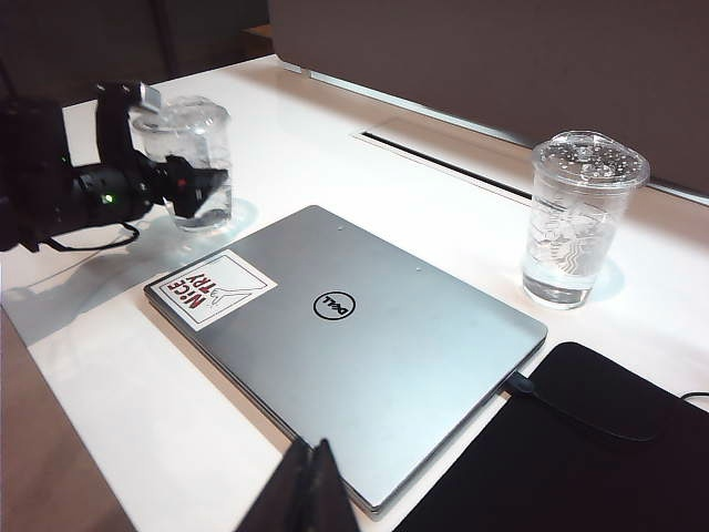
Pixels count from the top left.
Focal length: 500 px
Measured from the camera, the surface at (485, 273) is 545 mm away.
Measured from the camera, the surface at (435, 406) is 385 mm away.
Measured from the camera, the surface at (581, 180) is 414 mm away.
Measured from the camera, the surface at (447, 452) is 371 mm away.
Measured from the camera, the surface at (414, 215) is 643 mm away.
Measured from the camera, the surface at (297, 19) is 1039 mm away.
